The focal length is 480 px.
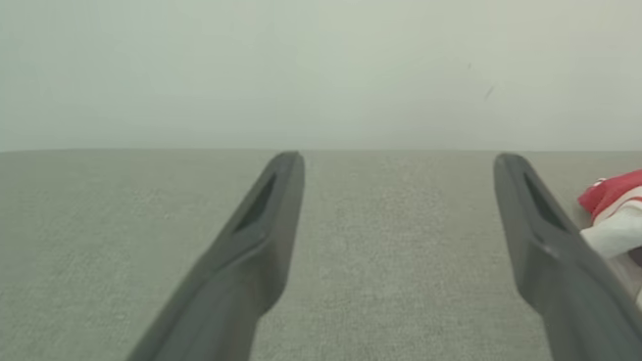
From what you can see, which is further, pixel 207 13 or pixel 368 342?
pixel 207 13

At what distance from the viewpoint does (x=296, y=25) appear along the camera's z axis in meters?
0.54

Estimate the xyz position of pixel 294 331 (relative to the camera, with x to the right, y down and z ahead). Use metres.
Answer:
(-0.013, 0.077, 0.247)

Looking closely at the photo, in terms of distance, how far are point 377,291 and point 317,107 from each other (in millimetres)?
360

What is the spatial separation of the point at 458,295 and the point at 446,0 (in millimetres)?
391

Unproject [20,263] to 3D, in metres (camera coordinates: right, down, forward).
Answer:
(-0.175, 0.048, 0.296)

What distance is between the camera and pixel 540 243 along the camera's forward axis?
8.0 centimetres

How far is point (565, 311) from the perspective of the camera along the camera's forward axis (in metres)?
0.07

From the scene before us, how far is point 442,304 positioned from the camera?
258 mm

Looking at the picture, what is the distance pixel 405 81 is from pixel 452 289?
1.187 feet

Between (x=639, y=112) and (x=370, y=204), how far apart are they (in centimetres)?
49.2

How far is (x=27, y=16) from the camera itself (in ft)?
1.75

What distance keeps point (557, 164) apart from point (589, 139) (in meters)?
0.26

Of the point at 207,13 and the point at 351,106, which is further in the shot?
the point at 351,106

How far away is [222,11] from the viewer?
0.53m

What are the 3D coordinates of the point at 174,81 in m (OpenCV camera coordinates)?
(-0.171, -0.118, 0.572)

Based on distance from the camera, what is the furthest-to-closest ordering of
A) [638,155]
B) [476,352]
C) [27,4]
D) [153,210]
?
[27,4] → [638,155] → [153,210] → [476,352]

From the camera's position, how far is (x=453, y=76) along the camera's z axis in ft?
1.88

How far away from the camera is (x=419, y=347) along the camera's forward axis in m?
0.23

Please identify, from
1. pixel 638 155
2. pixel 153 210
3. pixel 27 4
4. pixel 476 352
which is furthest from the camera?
pixel 27 4

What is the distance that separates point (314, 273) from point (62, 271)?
0.473 ft

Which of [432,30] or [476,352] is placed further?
[432,30]

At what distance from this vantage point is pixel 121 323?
25.4 centimetres
